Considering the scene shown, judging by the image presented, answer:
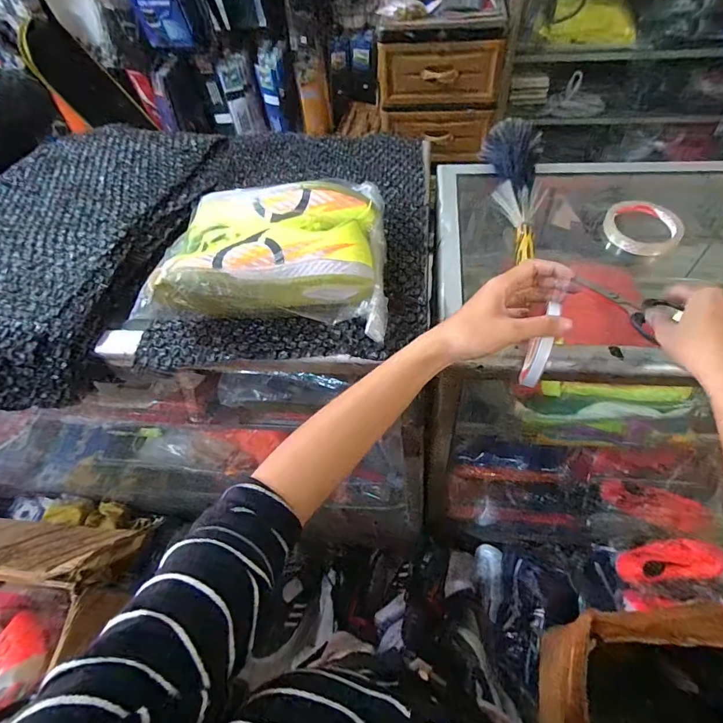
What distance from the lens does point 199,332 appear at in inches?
18.55

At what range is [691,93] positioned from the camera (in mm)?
1426

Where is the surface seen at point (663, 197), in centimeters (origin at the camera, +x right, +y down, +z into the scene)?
(156.9, -85.3, 200.7)

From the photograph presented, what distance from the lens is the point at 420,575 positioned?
3.389 ft

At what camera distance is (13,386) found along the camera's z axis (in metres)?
0.47

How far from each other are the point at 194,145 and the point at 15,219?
0.26 metres

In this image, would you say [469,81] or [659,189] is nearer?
[469,81]

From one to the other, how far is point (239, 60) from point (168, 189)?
59.71 inches

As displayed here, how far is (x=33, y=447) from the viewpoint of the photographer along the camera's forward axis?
46.57 inches

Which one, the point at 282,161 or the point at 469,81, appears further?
the point at 469,81

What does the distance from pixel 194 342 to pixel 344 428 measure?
210 millimetres

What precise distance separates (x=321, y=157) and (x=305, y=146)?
0.05 m

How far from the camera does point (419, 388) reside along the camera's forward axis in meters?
0.38

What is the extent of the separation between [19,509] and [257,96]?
172.9 cm

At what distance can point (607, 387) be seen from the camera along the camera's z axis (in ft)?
1.66

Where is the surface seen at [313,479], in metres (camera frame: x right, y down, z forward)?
(-0.042, 0.104, 0.378)

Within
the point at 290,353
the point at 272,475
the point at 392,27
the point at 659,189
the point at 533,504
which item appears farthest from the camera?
the point at 659,189

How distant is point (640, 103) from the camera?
4.848ft

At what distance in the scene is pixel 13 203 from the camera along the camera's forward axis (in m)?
0.58

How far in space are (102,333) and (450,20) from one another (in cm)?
143.1

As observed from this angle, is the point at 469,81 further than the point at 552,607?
Yes

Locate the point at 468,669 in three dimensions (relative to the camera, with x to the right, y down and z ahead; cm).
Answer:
(25.1, 71.3, 98.5)

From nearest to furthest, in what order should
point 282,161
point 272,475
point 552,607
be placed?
point 272,475
point 282,161
point 552,607
